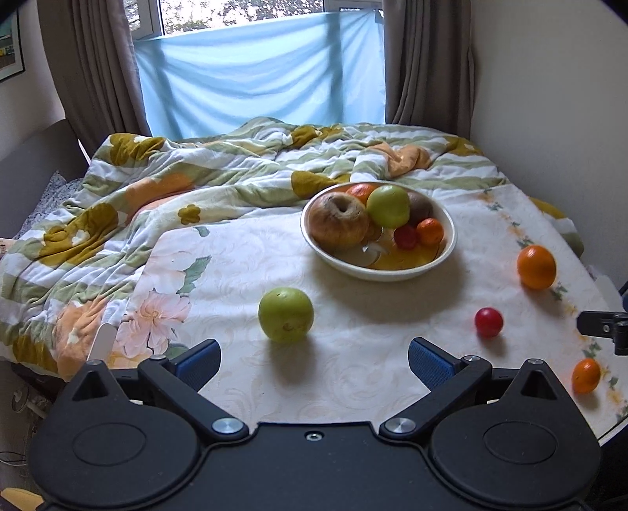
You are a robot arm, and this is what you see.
(1) If someone pokes the left side of the small red fruit @ (488,322) from the camera's perspective, does it slide farther or closer with respect to the green apple?
Solution: farther
(2) Would it be false to say the small red fruit @ (488,322) is to the right of the green apple from the camera's view?
Solution: no
(3) Would the white bowl @ (447,252) mostly fit inside a crop of the image's right half?
Solution: yes
(4) Suppose a fan blew on the white bowl @ (447,252) from the side that faces away from the centre of the picture. Which way would it get pushed, left or right?
Solution: left
